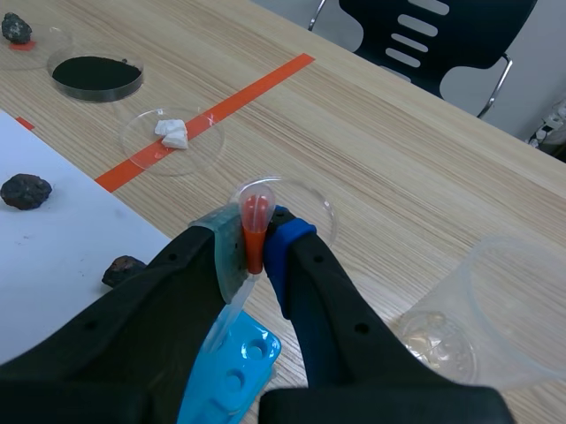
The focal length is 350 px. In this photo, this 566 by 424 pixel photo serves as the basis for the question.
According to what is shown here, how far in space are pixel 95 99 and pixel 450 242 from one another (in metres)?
0.359

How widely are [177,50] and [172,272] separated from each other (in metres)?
0.404

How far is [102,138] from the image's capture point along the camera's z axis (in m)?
0.307

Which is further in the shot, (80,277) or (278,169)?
(278,169)

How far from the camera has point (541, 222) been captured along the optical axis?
350 millimetres

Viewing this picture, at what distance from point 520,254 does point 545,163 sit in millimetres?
290

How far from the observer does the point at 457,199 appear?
347 millimetres

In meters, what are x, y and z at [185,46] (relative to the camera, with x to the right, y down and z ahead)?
(-0.126, -0.200, 0.420)

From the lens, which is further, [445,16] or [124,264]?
[445,16]

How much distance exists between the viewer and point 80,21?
0.409 metres

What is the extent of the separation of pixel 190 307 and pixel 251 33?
0.466 metres

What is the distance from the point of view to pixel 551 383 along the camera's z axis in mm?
249

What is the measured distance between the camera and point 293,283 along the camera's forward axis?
94 mm

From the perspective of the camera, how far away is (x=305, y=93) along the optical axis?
40.8cm

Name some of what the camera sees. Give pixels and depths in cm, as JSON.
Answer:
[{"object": "blue plastic rack", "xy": [232, 372], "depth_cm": 14.8}, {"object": "dropper", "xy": [254, 213], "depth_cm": 9.8}]

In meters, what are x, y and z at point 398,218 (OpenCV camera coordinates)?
(0.100, 0.008, 0.316)

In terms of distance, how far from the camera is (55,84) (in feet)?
1.105

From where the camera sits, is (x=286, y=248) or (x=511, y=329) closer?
(x=286, y=248)
